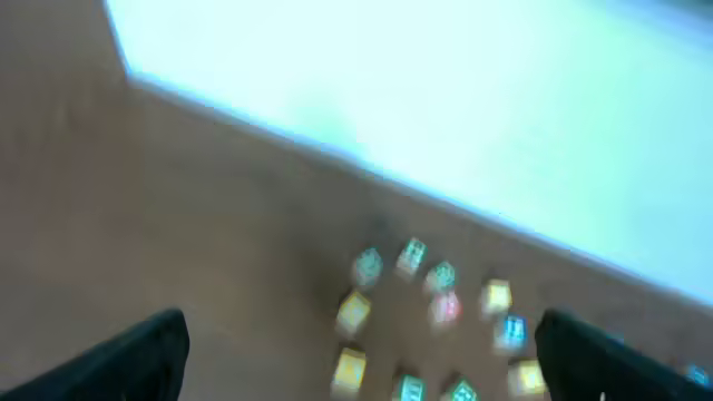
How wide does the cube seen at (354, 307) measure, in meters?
0.038m
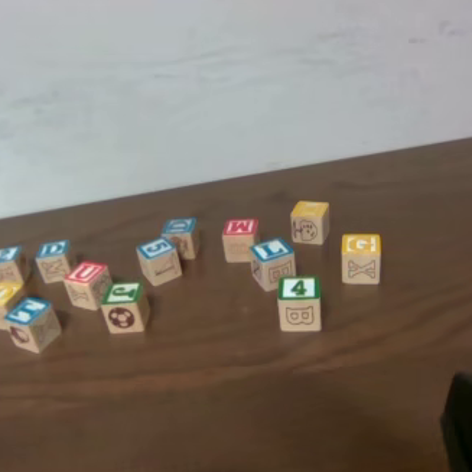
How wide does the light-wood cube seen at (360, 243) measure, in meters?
0.029m
